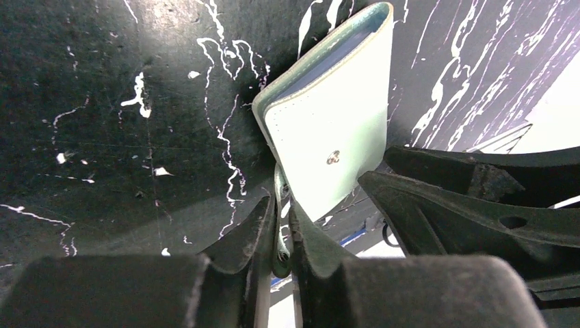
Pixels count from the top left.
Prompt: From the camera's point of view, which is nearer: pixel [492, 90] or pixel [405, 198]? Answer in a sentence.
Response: Checking pixel [492, 90] against pixel [405, 198], the one with less depth is pixel [405, 198].

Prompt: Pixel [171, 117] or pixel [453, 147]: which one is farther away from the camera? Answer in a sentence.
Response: Of pixel [171, 117] and pixel [453, 147], the more distant from the viewpoint is pixel [453, 147].

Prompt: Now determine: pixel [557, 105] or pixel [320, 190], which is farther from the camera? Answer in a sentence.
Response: Looking at pixel [557, 105] and pixel [320, 190], the one further back is pixel [557, 105].

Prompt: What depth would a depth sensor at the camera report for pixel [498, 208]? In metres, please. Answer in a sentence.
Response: Measured from the camera, pixel [498, 208] is 0.132 meters away.

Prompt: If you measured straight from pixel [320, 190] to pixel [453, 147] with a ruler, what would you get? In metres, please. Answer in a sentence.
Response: The distance of pixel [320, 190] from pixel [453, 147] is about 0.259 meters.

